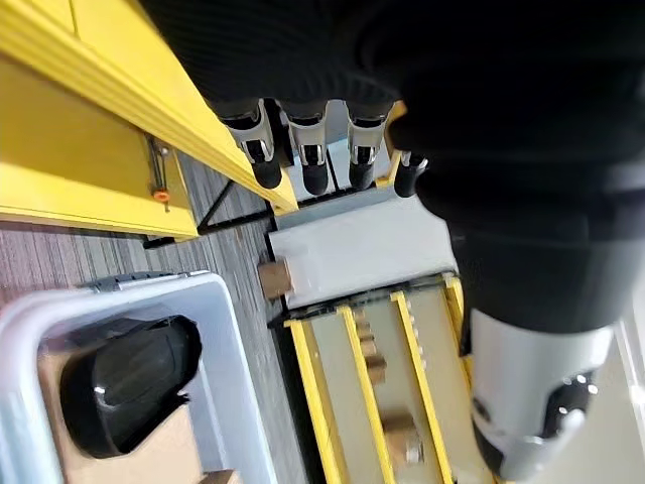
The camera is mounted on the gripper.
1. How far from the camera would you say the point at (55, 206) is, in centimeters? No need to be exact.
Somewhere near 54 centimeters.
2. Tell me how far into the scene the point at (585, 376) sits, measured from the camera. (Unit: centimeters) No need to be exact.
Depth: 6 centimeters.
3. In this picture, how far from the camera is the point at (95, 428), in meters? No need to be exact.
Estimated at 0.32 meters.
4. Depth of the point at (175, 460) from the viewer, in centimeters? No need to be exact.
Approximately 44 centimeters.
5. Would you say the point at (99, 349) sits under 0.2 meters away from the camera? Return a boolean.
False
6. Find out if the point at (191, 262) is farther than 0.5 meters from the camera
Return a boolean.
True
